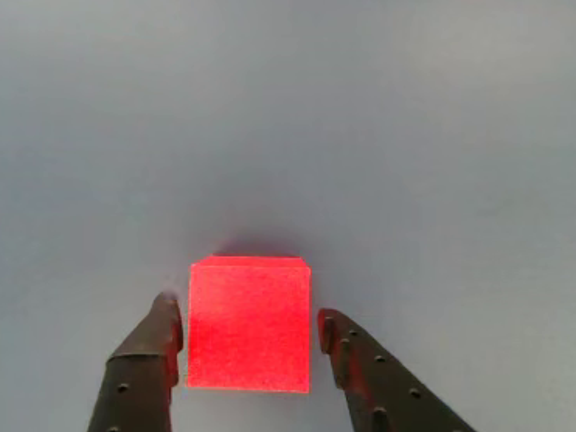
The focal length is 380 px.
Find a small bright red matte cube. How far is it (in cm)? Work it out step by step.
Location: (250, 302)
Edge pixels: (189, 322), (307, 325)
Size in pixels = √((307 − 189)² + (325 − 322)²) = 118 px
Actual size ≈ 3.7 cm
Depth = focal length × actual size / size in pixels = 380 × 3.7 / 118 = 11.9 cm
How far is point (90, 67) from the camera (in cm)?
15.4
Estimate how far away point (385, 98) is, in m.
0.153
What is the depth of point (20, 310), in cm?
15.0
